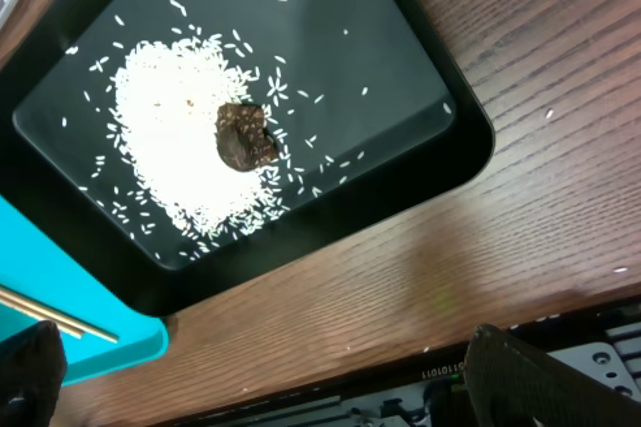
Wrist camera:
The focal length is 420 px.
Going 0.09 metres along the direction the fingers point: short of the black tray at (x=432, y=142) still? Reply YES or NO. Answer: YES
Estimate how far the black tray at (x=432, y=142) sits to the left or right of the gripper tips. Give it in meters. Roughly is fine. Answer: Right 0.09 metres
